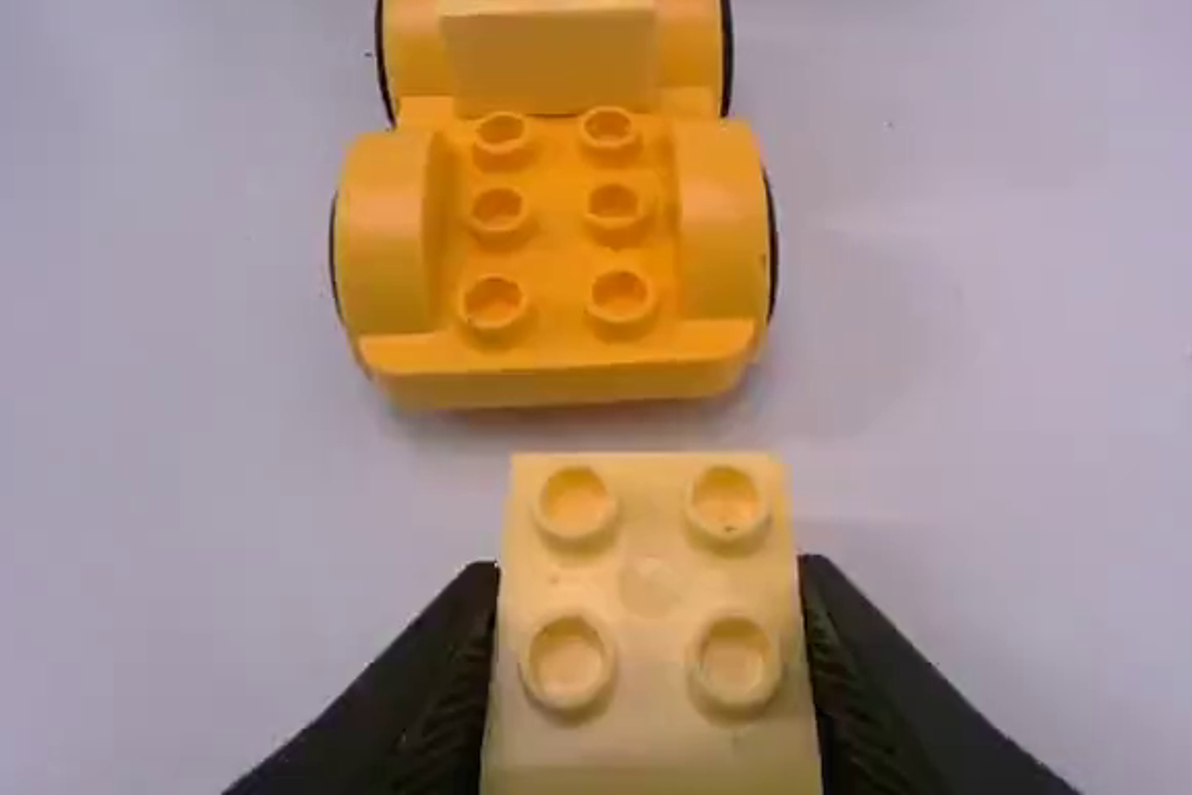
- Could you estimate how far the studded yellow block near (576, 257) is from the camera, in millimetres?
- 112 millimetres
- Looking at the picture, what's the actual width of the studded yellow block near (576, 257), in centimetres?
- 6 centimetres
